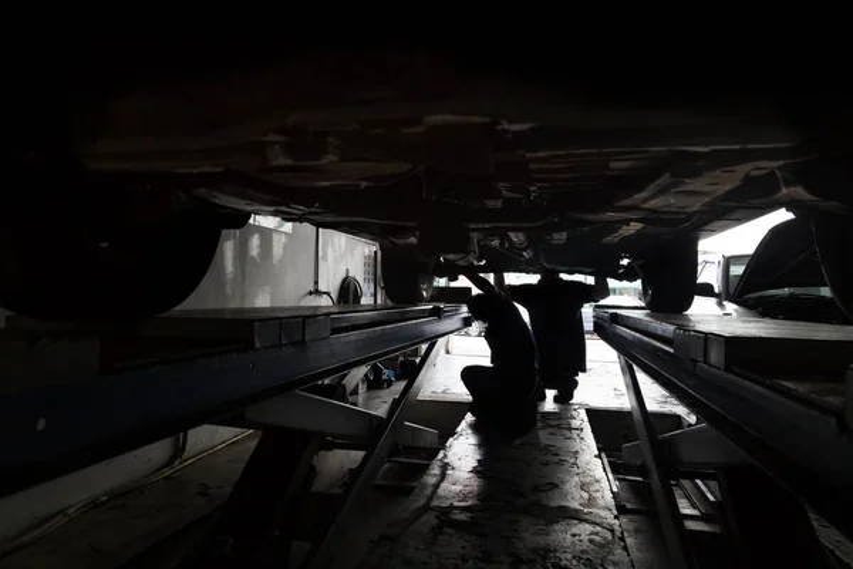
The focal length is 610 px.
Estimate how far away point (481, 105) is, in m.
1.84
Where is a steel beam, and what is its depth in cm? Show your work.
Position in the image: (313, 417)
Edge pixels: (243, 411), (381, 423)
Apparent size = sqrt((381 - 243)^2 + (423 - 411)^2) = 139 px
Actual size: about 77.2 cm
Distance from the camera = focal length * actual size / apparent size = 610 * 77.2 / 139 = 338.8 cm
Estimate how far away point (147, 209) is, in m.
2.70
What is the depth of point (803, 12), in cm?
179.6
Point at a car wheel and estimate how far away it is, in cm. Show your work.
Position in the image: (836, 256)
Edge pixels: (828, 214), (848, 316)
Apparent size = sqrt((848 - 828)^2 + (316 - 214)^2) = 104 px
Actual size: about 48.3 cm
Distance from the camera = focal length * actual size / apparent size = 610 * 48.3 / 104 = 283.3 cm
